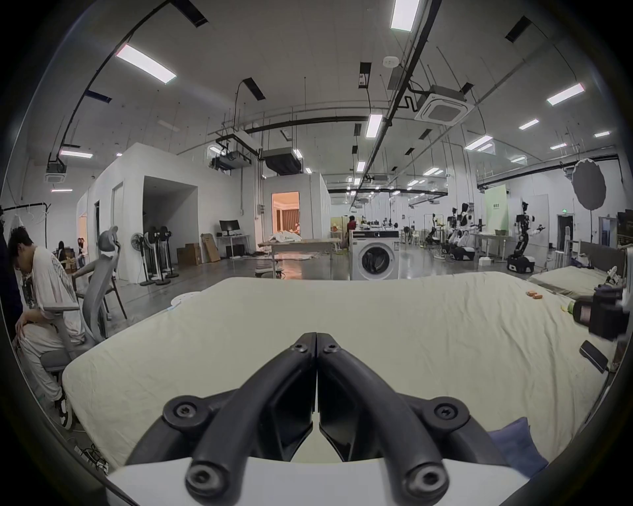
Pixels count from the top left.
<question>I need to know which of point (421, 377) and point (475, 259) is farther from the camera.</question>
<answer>point (475, 259)</answer>
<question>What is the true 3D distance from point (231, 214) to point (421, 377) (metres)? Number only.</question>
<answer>7.09</answer>
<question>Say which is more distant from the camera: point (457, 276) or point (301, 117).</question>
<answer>point (301, 117)</answer>
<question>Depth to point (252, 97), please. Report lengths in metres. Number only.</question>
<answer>4.36</answer>
